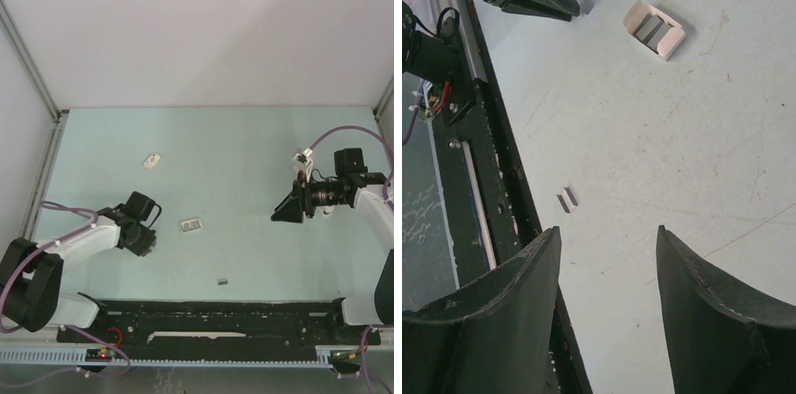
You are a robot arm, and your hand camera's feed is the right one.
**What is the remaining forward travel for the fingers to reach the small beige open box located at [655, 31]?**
263 mm.

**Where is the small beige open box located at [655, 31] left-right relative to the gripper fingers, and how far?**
Right by 45 mm.

